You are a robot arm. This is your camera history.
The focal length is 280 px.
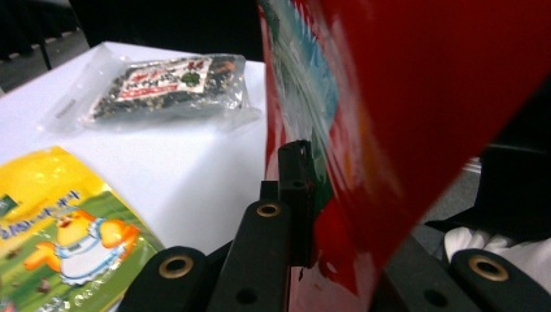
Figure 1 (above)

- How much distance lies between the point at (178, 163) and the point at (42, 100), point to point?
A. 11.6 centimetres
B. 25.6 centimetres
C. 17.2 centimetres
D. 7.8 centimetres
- B.
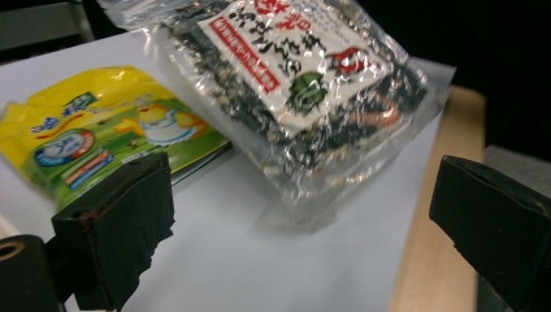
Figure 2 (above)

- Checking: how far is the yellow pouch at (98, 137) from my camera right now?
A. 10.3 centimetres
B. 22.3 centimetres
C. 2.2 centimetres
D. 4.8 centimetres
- B.
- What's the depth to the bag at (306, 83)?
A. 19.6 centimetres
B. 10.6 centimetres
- A.
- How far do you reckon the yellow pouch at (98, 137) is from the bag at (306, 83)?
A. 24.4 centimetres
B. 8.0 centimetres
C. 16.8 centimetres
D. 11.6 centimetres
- C.
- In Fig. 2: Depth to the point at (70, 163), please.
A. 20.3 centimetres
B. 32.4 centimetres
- A.
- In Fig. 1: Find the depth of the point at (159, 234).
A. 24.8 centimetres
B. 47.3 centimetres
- A.
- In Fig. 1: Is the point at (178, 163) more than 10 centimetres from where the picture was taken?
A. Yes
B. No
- A.
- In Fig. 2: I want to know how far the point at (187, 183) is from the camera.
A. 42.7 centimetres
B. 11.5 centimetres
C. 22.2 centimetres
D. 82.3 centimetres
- C.
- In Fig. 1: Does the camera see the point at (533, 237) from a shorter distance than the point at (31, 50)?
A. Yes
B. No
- A.
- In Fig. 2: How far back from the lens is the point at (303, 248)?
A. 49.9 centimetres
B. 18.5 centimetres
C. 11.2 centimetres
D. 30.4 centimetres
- B.
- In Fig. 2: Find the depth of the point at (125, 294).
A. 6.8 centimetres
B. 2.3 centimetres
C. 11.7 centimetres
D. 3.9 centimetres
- A.
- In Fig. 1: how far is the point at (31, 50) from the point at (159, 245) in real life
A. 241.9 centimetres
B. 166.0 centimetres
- A.
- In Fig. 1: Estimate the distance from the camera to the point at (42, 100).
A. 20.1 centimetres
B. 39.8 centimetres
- B.
